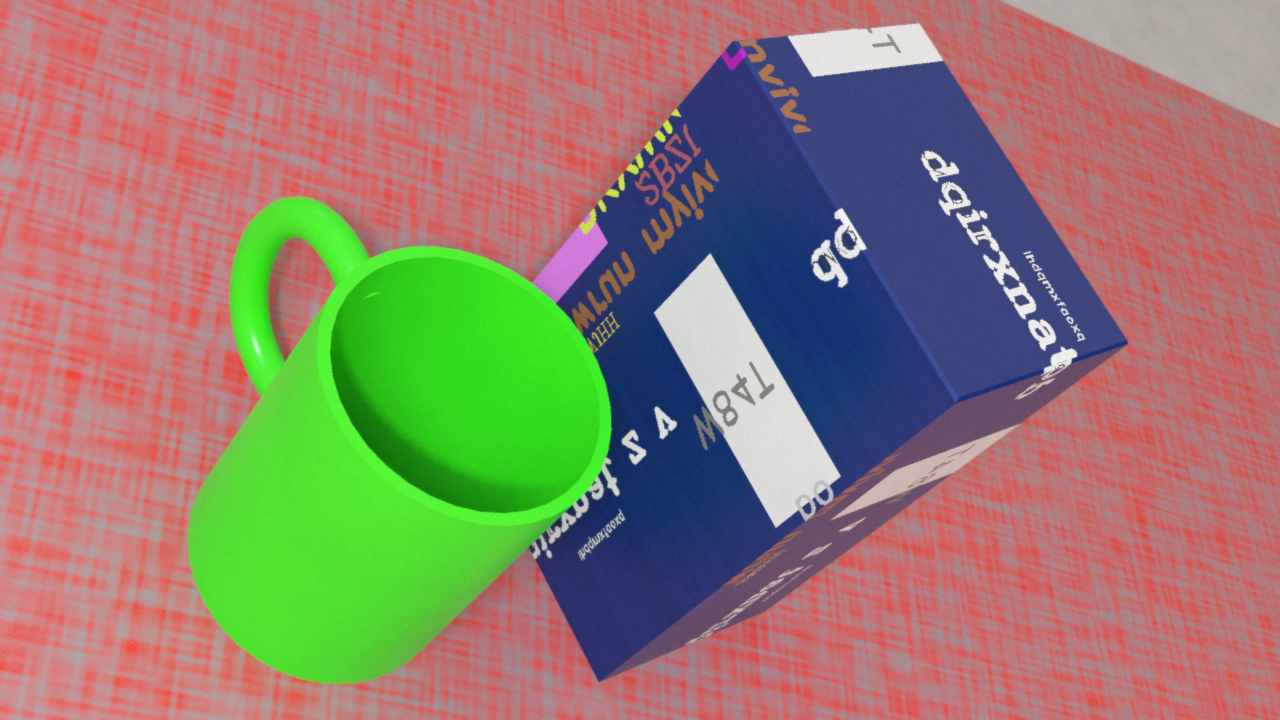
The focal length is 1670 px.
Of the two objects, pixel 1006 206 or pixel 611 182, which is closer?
pixel 1006 206

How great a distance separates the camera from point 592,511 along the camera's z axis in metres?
0.45

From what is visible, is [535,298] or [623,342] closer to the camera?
[535,298]

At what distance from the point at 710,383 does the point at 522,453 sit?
52mm

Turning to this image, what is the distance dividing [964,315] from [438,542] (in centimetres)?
12.5

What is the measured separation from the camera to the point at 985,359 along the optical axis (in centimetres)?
36.1

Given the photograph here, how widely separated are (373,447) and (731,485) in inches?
4.24

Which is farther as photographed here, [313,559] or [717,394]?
[717,394]

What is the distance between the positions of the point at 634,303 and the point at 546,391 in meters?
0.03

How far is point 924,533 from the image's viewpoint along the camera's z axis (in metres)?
0.56

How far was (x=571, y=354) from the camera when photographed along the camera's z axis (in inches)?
15.69

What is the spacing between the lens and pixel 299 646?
0.40 metres

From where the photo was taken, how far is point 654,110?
602mm

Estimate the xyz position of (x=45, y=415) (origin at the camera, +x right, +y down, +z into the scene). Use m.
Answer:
(-0.149, 0.014, 0.418)

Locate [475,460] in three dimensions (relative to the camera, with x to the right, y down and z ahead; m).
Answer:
(-0.043, 0.026, 0.436)

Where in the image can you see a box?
[798,331]

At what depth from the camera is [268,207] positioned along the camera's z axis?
1.333ft

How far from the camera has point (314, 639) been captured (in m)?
0.40
